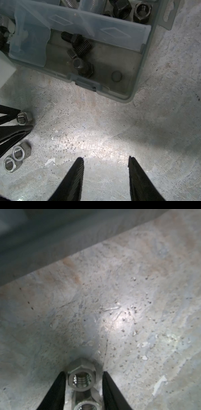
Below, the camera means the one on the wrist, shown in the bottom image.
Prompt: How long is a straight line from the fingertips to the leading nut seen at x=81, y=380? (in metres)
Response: 0.003 m

